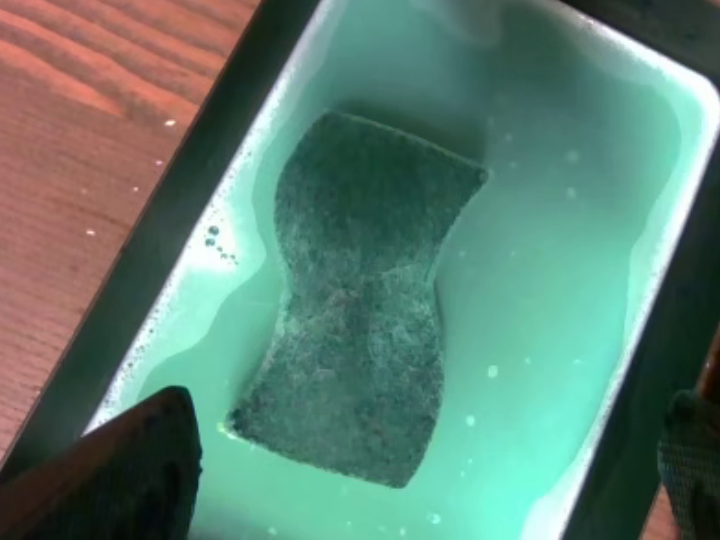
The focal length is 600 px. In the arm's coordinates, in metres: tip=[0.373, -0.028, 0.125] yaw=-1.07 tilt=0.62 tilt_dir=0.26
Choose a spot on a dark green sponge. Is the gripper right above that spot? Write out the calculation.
Dark green sponge: pixel (362, 292)
Where the gripper would land: (376, 357)
Offset right in the picture: about -0.005 m
Offset up in the picture: about 0.021 m
Picture right, in the arm's axes = (cos(yaw), sin(yaw)) = (cos(-1.07), sin(-1.07)) = (0.480, -0.877)
Picture up, in the arm's axes = (-sin(yaw), cos(yaw)) = (0.877, 0.480)
Move = offset right * picture right + offset up * picture up = -0.005 * (0.480, -0.877) + 0.021 * (0.877, 0.480) = (0.016, 0.014) m
Target = tip + move = (0.373, -0.028) + (0.016, 0.014) = (0.389, -0.014) m
Distance to move = sqrt(0.016^2 + 0.014^2) = 0.021 m
Lined up (within 0.02 m)? 0.021 >= 0.02, so no
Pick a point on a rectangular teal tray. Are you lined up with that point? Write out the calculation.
Rectangular teal tray: pixel (684, 118)
Where the gripper would land: (376, 357)
Offset right in the picture: about 0.126 m
Offset up in the picture: about 0.095 m
Picture right, in the arm's axes = (cos(yaw), sin(yaw)) = (cos(-1.07), sin(-1.07)) = (0.480, -0.877)
Picture up, in the arm's axes = (-sin(yaw), cos(yaw)) = (0.877, 0.480)
Move = offset right * picture right + offset up * picture up = 0.126 * (0.480, -0.877) + 0.095 * (0.877, 0.480) = (0.144, -0.065) m
Target = tip + move = (0.373, -0.028) + (0.144, -0.065) = (0.517, -0.093) m
Distance to move = sqrt(0.144^2 + (-0.065)^2) = 0.158 m
Lined up (within 0.02 m)? 0.158 >= 0.02, so no
